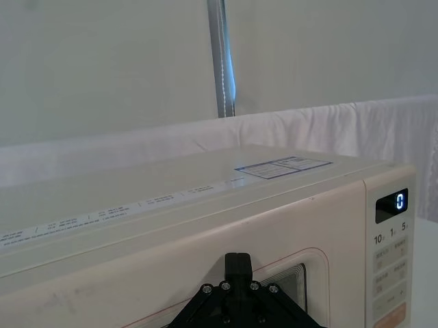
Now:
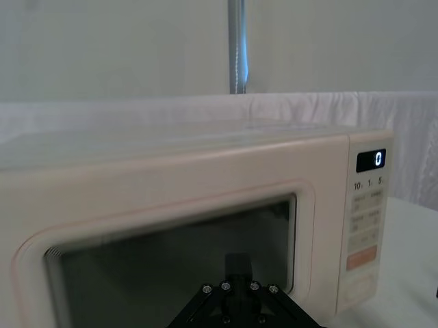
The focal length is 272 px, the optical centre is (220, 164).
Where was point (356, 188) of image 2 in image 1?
[377, 242]
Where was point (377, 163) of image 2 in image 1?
[399, 207]
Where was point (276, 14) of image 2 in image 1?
[260, 27]
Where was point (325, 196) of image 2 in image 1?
[341, 261]
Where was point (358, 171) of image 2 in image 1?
[378, 221]
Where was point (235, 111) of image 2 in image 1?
[224, 136]
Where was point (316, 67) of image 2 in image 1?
[307, 78]
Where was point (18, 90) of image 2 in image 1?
out of view
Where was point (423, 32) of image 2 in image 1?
[413, 34]
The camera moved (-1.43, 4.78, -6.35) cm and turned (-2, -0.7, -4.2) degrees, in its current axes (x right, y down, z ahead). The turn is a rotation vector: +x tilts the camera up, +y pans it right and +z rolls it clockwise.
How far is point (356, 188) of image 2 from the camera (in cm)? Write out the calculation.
Match in image 1: (377, 242)
Lens distortion: small
Without the rotation = (377, 242) rotated by (2, 0.7, 4.2) degrees = (374, 244)
Disparity in y = 244 − 188 = 56 px
Pixels from centre = 244 − 164 = 80 px
Depth = (focal length × move down − pixels from centre × move ahead) / disparity = (272 × 4.78 − 80 × (-6.35)) / 56 = (1300.16 − (-508)) / 56 = 1808.16 / 56 = 32.3 cm
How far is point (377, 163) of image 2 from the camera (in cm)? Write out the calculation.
Match in image 1: (399, 207)
Lens distortion: small
Without the rotation = (399, 207) rotated by (2, 0.7, 4.2) degrees = (399, 211)
Disparity in y = 211 − 163 = 48 px
Pixels from centre = 211 − 164 = 47 px
Depth = (focal length × move down − pixels from centre × move ahead) / disparity = (272 × 4.78 − 47 × (-6.35)) / 48 = (1300.16 − (-298.45)) / 48 = 1598.61 / 48 = 33.3 cm
